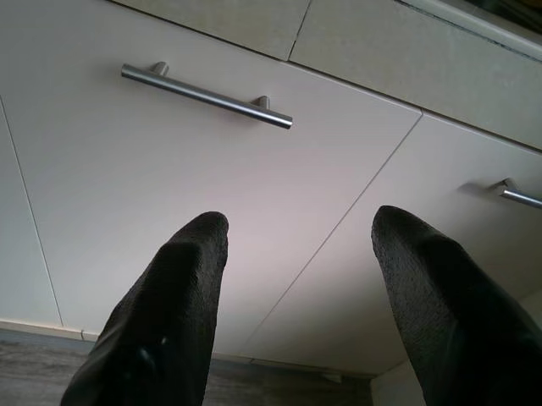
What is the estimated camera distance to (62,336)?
29.00 inches

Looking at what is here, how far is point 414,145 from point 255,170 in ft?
0.57

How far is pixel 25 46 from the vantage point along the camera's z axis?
0.29 metres

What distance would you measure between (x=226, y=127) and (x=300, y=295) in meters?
0.37

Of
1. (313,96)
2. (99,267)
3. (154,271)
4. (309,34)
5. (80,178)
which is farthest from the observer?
(99,267)

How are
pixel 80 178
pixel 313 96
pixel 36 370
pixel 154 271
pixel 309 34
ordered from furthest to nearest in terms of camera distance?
pixel 36 370 > pixel 80 178 > pixel 313 96 > pixel 309 34 > pixel 154 271

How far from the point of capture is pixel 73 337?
742mm

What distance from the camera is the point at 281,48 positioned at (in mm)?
282

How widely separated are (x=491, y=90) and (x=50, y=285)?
2.375 ft

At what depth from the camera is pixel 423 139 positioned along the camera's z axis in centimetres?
35.0

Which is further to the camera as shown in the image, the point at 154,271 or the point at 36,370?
the point at 36,370

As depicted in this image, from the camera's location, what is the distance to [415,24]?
26.5 centimetres

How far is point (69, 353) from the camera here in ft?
2.37

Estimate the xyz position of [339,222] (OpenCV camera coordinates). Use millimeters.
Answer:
(90, 33, 451)

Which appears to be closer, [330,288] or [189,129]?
[189,129]

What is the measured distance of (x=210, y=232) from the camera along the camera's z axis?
8.5cm

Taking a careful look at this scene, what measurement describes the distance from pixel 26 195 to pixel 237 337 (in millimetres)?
526

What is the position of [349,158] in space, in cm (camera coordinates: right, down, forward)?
(8.5, -4.2, 37.0)

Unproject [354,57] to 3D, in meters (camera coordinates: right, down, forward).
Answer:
(0.070, -0.118, 0.287)

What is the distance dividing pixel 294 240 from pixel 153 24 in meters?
0.32

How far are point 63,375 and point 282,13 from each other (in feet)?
2.62

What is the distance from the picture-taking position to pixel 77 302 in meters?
0.67
